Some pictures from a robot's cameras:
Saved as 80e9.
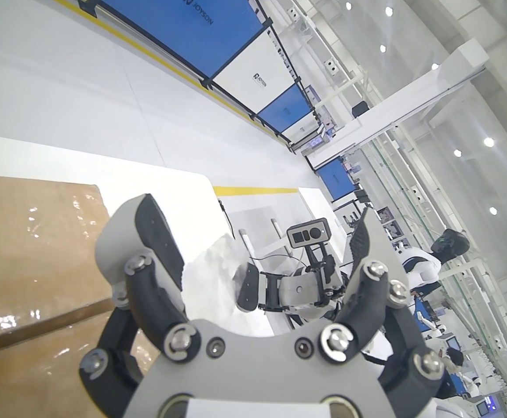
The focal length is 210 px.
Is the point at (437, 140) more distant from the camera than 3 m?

yep

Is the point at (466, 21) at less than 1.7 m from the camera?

nope

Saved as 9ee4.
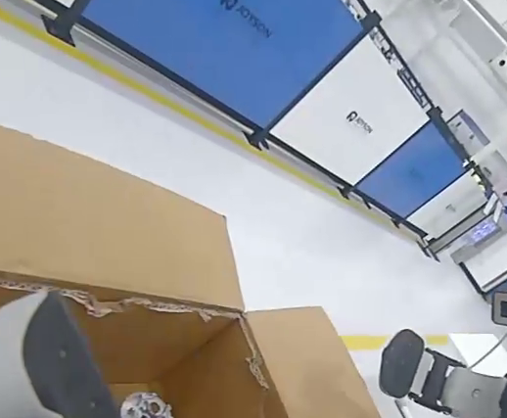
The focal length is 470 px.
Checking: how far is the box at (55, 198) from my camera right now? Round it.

around 0.4 m

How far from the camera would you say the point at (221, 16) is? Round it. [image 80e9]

around 2.0 m

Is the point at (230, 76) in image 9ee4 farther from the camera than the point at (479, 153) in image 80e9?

nope

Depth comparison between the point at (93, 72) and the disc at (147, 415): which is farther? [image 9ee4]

the point at (93, 72)

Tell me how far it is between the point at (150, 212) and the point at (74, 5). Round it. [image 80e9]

around 2.3 m

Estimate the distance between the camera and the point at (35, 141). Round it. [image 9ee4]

around 0.4 m

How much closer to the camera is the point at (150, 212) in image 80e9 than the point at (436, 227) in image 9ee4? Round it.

6.1 m

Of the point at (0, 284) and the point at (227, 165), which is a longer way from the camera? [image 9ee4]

the point at (227, 165)

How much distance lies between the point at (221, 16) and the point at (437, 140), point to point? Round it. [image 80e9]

around 7.6 m

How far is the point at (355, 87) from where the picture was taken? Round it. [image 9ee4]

around 3.5 m

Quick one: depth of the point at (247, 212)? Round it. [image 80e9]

around 2.2 m

